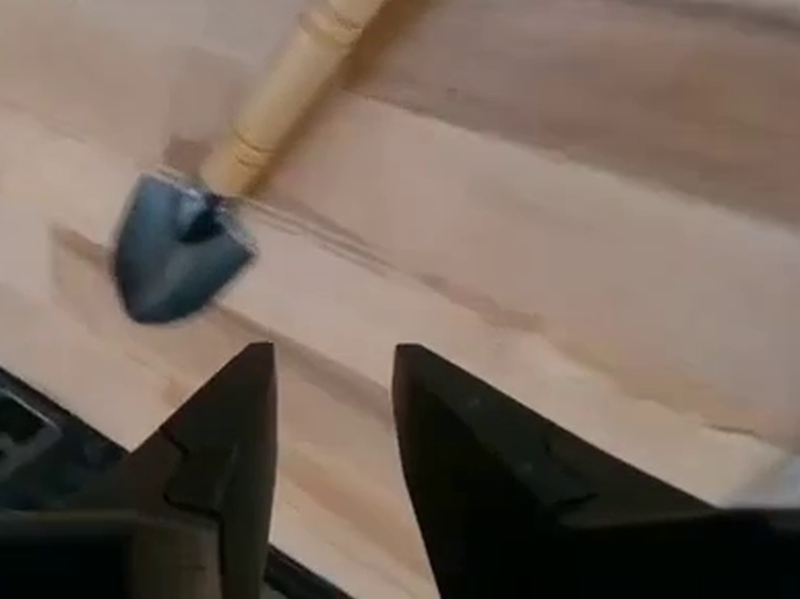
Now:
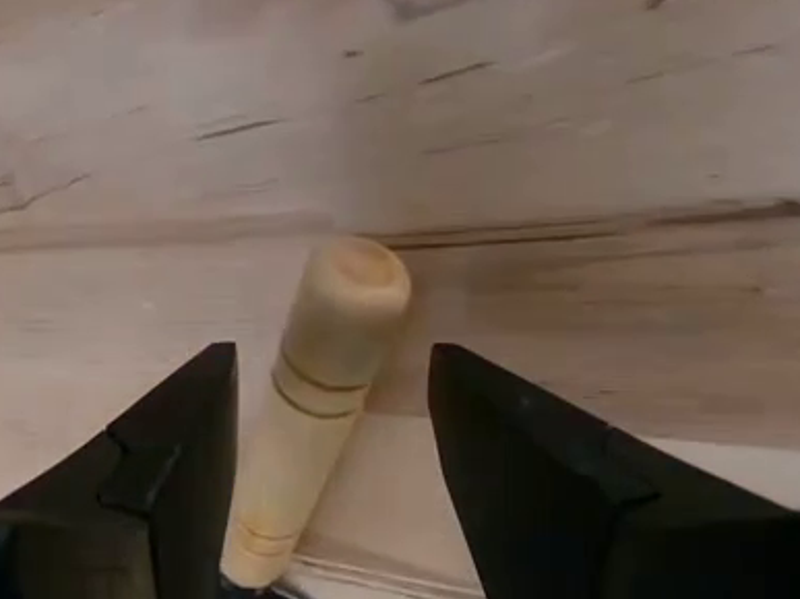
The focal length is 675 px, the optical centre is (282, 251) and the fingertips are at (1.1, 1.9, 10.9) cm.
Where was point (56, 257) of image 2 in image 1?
out of view
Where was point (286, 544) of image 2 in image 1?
[260, 158]
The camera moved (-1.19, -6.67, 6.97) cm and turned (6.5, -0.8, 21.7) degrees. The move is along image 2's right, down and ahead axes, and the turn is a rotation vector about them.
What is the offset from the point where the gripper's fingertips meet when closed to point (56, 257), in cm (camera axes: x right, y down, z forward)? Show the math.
Same point in image 1: out of view, so can't triangulate
Estimated depth ≈ 17.0 cm
Right of the camera = (x - centre x) * depth / focal length = (56 - 282) * 17.0 / 675 = -5.7 cm
Down from the camera = (y - centre y) * depth / focal length = (257 - 251) * 17.0 / 675 = 0.2 cm
Offset = (right, down, depth) - fingertips = (-5.7, 0.2, 17.0) - (1.1, 1.9, 10.9) = (-6.8, -1.7, 6.1) cm
Between the fingers? no
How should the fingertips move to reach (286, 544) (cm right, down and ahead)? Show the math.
Same point in image 1: (260, 158)
Lens distortion: small
Corrected for the turn = (260, 158) rotated by (-6.5, 0.8, -21.7) degrees = (251, 246)
Parallax in y = 246 - 544 = -298 px
Pixels from centre = 246 - 251 = -5 px
Depth = (focal length * move down - pixels from centre * move ahead) / parallax = (675 * (-6.67) - (-5) * 6.97) / (-298) = (-4502.25 - (-34.85)) / (-298) = -4467.4 / (-298) = 15.0 cm
Right of the camera = (x - centre x) * depth / focal length = (286 - 282) * 15.0 / 675 = 0.1 cm
Down from the camera = (y - centre y) * depth / focal length = (544 - 251) * 15.0 / 675 = 6.5 cm
Offset = (right, down, depth) - fingertips = (0.1, 6.5, 15.0) - (1.1, 1.9, 10.9) = (-1.0, 4.6, 4.1) cm
Between the fingers? no
